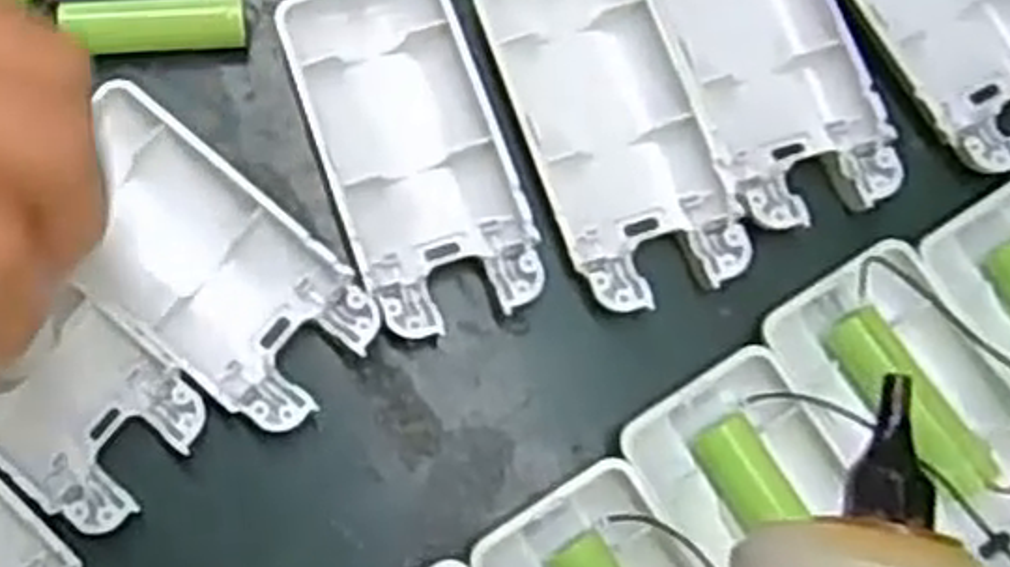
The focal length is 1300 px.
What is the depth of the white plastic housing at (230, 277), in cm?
32.8
